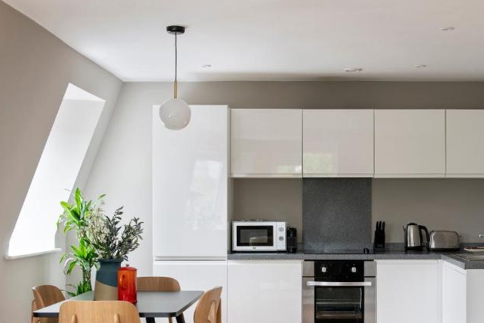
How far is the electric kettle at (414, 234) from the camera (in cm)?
688.3
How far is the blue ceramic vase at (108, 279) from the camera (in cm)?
426.6
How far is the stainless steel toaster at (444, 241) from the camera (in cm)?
679.7
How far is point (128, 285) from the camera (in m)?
4.28
